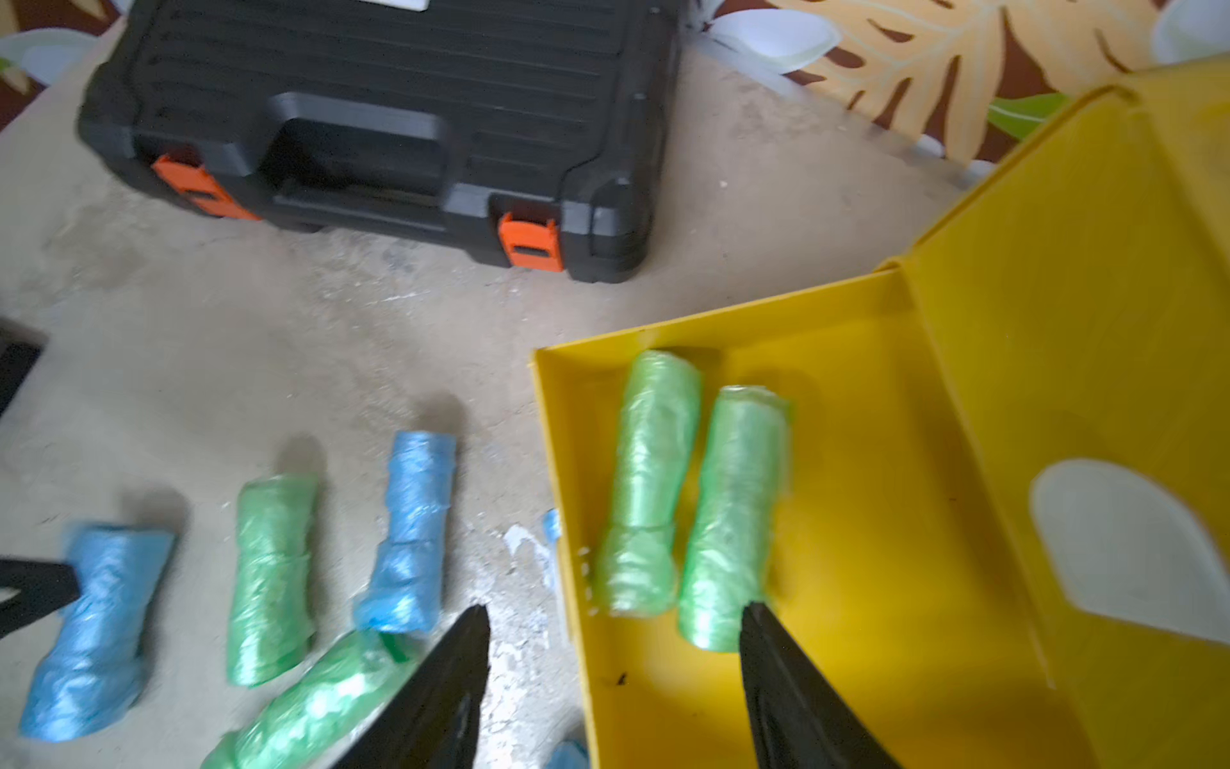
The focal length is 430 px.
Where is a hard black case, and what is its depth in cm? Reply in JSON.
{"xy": [463, 118], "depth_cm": 26.4}
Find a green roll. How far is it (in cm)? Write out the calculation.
Pixel: (749, 425)
Edge pixels: (697, 512), (772, 525)
Apparent size = sqrt((772 - 697)^2 + (525 - 512)^2) = 76 px
Physical size ≈ 3.3 cm
Distance from the camera = focal length * physical size / apparent size = 430 * 3.3 / 76 = 18.7 cm
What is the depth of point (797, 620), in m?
0.208
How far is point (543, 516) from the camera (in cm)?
28.8
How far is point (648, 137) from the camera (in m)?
0.267
